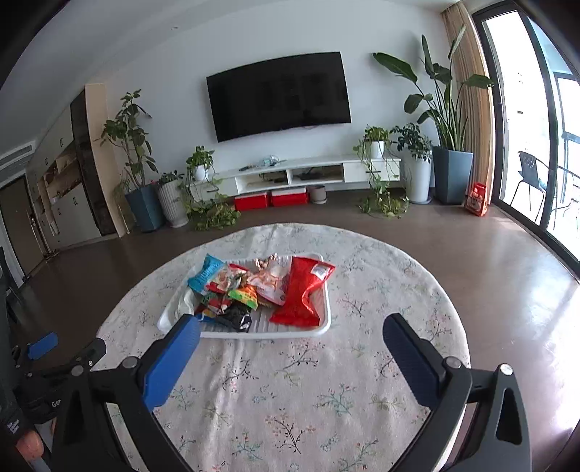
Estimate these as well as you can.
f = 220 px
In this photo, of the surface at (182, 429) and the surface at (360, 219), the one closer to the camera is the surface at (182, 429).
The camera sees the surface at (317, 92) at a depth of 1.7 meters.
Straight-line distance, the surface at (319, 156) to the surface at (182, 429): 2.3 meters.
